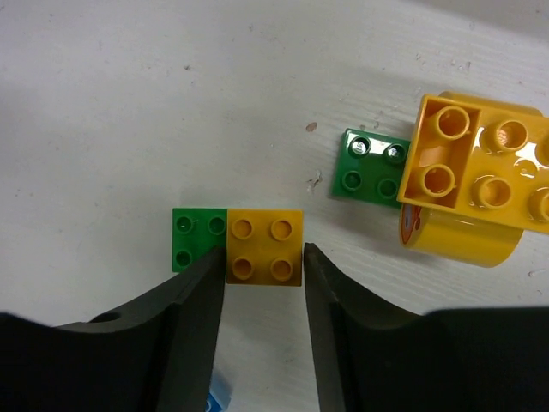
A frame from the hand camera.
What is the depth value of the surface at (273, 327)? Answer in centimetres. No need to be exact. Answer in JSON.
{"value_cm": 17}
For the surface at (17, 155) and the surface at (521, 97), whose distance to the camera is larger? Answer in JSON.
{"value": "surface at (17, 155)"}
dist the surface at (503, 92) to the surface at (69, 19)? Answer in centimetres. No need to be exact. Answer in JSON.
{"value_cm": 22}
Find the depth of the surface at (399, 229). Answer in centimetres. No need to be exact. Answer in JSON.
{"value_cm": 15}
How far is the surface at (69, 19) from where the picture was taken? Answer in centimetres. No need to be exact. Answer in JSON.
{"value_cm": 18}
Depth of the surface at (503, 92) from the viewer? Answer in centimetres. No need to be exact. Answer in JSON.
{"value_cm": 16}
